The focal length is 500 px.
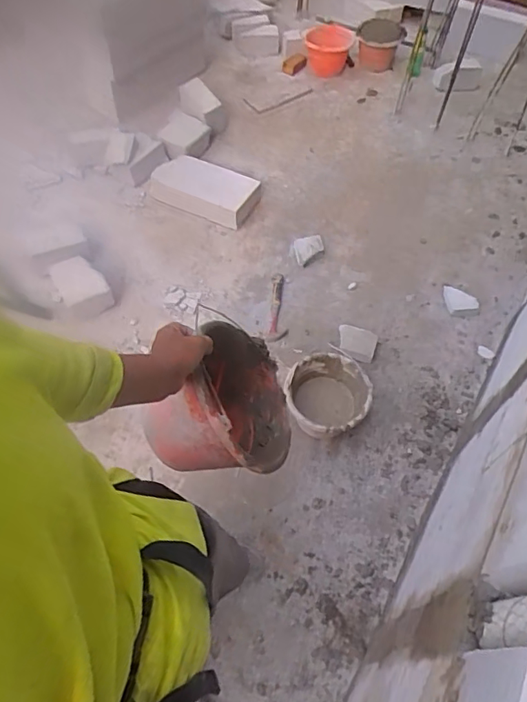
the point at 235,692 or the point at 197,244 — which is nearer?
the point at 235,692

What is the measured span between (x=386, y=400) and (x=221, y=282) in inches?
30.16

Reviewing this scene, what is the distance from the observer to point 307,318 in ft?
5.98

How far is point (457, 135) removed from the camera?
250.0 cm

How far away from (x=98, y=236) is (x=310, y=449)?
1374 millimetres

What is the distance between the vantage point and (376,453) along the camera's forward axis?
1516mm

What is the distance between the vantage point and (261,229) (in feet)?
6.93

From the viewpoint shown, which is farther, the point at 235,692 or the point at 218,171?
the point at 218,171

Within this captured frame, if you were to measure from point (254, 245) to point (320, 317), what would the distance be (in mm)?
423

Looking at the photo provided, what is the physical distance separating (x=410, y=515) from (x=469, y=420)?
36.2 centimetres

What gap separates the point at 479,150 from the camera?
2.40 meters

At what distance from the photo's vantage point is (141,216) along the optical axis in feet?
7.07

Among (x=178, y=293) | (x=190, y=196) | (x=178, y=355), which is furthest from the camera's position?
(x=190, y=196)

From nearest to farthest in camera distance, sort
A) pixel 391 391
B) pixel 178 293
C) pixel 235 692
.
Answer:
pixel 235 692
pixel 391 391
pixel 178 293

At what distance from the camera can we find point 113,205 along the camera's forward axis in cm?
221.5

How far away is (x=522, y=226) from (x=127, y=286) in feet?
5.32

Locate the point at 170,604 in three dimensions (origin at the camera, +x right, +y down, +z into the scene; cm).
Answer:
(-8.1, 22.1, 43.7)

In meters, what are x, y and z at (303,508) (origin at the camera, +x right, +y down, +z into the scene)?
(0.113, 0.442, 1.409)

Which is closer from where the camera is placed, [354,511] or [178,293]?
[354,511]

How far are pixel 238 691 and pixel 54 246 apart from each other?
1.58 m

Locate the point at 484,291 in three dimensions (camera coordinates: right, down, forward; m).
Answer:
(0.816, -0.218, 1.851)

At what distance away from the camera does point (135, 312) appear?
1882 millimetres

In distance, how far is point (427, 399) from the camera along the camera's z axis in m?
1.62
